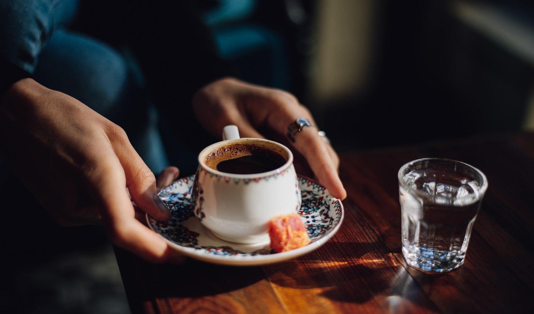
How far into the scene is the saucer at (244, 254), counting from the camera?
Answer:
roughly 38.4 cm
Estimate the camera's range to the clear glass tumbler.
Answer:
roughly 38.5 cm
What's the distance from my viewpoint to the white porcelain cup at (244, 194)?
Answer:
roughly 38.0 cm
